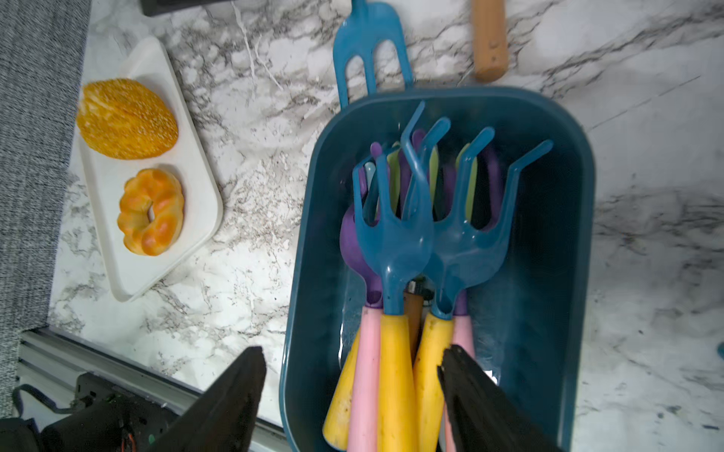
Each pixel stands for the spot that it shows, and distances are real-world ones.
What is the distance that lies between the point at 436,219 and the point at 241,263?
0.221m

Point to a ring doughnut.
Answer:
(151, 211)

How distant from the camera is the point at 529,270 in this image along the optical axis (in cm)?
17.7

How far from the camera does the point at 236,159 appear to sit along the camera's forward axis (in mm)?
308

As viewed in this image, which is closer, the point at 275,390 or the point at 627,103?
the point at 627,103

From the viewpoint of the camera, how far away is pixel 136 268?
35.5 centimetres

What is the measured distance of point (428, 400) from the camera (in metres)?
0.156

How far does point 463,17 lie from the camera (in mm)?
224

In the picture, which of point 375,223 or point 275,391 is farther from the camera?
point 275,391

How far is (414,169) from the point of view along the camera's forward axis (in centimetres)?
14.8

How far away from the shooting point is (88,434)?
298 mm

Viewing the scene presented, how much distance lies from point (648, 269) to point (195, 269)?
420 millimetres

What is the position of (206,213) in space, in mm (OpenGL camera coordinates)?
(-181, 7, -313)

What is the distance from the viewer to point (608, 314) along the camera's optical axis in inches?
6.72

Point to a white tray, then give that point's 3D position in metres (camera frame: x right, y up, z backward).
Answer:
[132, 281], at (-0.308, -0.082, -0.355)

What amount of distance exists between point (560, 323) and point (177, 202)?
0.382 metres

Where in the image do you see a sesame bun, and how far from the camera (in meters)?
[125, 119], 0.317 meters

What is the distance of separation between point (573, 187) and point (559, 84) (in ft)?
0.352

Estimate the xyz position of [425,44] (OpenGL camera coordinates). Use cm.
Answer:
(6.8, 15.2, -23.5)

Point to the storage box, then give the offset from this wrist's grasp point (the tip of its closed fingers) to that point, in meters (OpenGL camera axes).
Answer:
(549, 274), offset (0.117, 0.020, -0.056)

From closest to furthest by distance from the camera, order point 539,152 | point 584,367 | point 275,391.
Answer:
point 539,152 < point 584,367 < point 275,391
